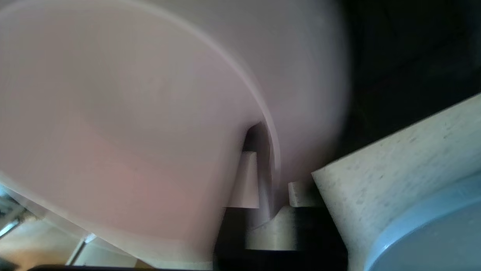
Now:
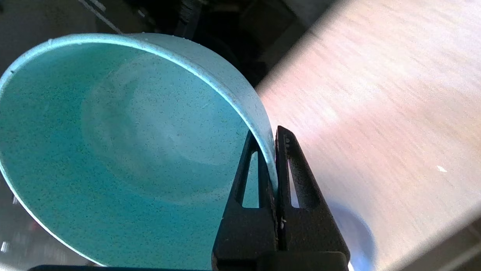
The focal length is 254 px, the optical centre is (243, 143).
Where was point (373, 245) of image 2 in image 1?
out of view
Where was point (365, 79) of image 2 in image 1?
out of view
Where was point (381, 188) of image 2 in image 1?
out of view
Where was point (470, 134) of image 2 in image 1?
out of view
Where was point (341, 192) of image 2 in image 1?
out of view
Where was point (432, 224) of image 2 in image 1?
out of view
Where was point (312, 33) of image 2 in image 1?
out of view
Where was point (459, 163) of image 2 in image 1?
out of view
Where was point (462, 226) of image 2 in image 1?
out of view
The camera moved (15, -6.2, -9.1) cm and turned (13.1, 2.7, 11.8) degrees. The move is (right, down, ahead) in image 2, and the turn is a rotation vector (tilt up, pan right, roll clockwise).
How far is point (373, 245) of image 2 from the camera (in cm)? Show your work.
In image 1: out of view, so can't triangulate
Estimated depth ≈ 28.3 cm
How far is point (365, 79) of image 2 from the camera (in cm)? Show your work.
In image 1: out of view, so can't triangulate
Estimated depth ≈ 20.9 cm
